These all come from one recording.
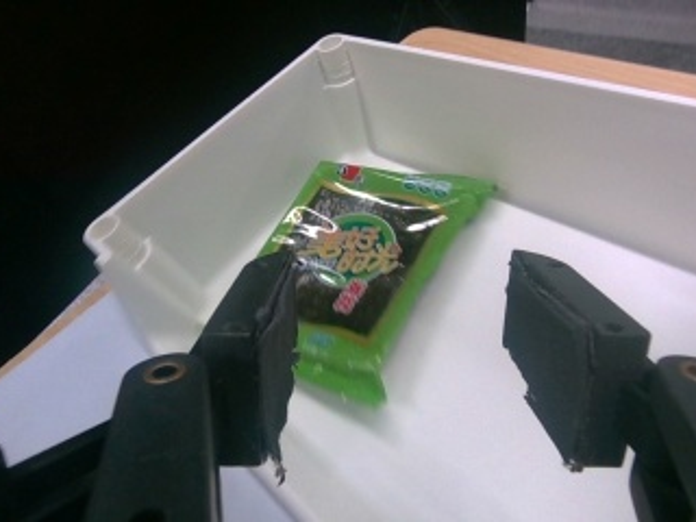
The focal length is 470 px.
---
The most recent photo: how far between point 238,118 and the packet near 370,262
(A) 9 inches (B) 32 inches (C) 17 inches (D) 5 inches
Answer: D
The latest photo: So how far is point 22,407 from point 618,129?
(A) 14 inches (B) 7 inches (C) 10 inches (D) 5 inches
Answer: A
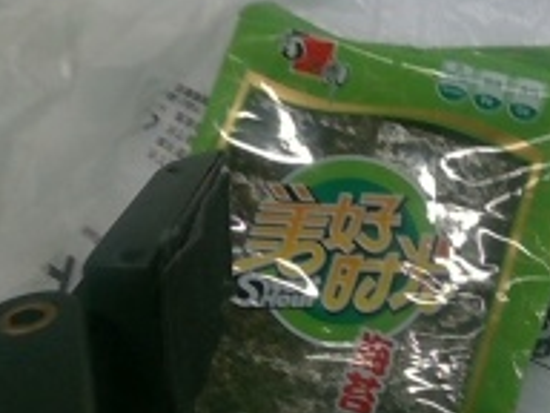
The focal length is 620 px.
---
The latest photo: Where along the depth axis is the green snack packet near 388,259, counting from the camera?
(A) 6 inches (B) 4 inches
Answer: A
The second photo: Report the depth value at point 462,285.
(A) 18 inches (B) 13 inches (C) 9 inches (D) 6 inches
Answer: D
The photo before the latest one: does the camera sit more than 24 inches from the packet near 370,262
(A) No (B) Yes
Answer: A
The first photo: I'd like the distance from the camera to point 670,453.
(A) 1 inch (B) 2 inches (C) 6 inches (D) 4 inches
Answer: B
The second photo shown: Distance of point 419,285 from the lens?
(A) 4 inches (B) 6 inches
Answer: B
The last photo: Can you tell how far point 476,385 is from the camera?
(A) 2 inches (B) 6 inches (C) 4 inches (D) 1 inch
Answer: B
